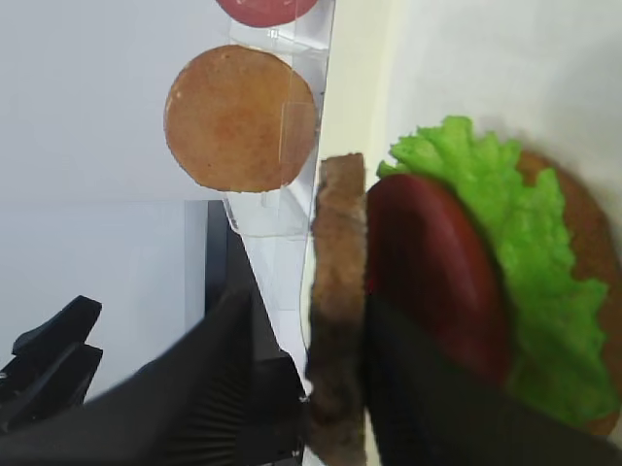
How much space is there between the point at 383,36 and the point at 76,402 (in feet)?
1.060

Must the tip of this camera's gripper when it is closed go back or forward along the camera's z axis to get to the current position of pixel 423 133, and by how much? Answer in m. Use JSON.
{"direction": "forward", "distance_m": 0.026}

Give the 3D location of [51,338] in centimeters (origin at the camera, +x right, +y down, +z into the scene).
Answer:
(-21.4, 9.8, 39.0)

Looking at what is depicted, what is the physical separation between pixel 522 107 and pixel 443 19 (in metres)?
0.055

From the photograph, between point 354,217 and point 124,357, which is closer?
point 354,217

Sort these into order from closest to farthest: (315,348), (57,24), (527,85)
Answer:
1. (315,348)
2. (527,85)
3. (57,24)

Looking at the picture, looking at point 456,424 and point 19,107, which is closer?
point 456,424

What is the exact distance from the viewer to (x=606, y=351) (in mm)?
99

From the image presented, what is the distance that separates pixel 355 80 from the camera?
9.21 inches

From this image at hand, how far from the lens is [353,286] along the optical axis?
11.1 cm

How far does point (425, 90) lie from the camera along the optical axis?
0.190 meters

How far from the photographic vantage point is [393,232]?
159mm

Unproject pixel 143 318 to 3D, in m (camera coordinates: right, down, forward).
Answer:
(-0.340, 0.201, 0.951)

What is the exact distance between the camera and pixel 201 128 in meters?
0.299

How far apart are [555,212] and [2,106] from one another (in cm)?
76.2

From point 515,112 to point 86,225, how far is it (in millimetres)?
851

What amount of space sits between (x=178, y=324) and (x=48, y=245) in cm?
28.7

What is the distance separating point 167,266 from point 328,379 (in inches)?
34.02

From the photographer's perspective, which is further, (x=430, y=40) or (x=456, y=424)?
(x=430, y=40)

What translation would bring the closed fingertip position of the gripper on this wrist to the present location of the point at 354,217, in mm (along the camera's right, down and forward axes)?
(10, -25, -6)

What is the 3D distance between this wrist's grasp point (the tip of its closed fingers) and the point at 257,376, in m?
0.340

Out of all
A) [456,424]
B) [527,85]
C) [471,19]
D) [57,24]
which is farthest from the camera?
[57,24]

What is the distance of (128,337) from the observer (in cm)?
95.8

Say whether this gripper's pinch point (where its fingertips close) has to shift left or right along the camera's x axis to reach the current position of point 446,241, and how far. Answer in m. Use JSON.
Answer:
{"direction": "right", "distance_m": 0.037}

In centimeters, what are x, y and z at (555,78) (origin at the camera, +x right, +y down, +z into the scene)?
(6.5, -3.8, 12.9)

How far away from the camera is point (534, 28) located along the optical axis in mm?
136

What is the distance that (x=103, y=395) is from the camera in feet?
0.233
